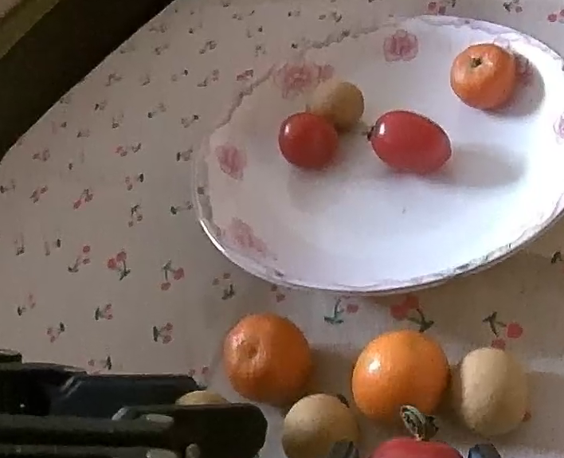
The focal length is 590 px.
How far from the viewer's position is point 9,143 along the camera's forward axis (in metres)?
0.437

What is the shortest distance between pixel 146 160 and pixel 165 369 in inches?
5.88

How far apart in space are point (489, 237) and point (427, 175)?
5.1 centimetres

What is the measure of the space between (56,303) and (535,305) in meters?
0.243

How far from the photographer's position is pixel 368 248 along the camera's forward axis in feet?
0.837

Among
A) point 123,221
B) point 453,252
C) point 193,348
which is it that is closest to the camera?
point 453,252

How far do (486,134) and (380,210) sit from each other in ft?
0.219

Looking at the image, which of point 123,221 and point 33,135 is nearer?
point 123,221

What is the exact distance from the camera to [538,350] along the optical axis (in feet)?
0.672

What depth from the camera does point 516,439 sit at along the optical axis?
187 mm

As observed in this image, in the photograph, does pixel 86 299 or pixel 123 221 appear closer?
pixel 86 299

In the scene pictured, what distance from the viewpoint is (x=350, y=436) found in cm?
19.7

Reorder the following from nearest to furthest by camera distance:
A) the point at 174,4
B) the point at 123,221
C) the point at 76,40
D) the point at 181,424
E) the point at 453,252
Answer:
the point at 181,424 → the point at 453,252 → the point at 123,221 → the point at 76,40 → the point at 174,4

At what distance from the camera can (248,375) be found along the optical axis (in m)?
0.214

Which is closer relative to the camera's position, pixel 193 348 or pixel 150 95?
pixel 193 348

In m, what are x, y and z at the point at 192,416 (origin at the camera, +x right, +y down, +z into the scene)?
(-0.026, 0.050, 0.157)

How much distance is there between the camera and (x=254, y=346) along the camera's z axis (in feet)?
0.711

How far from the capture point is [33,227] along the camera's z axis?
35.8cm

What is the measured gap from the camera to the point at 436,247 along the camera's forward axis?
0.242 meters

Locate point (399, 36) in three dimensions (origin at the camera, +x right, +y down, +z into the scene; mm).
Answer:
(62, -110, 320)

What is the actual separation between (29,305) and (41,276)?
0.75 inches

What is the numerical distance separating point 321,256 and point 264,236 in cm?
2.8

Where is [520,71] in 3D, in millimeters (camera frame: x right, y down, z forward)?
(116, -83, 276)
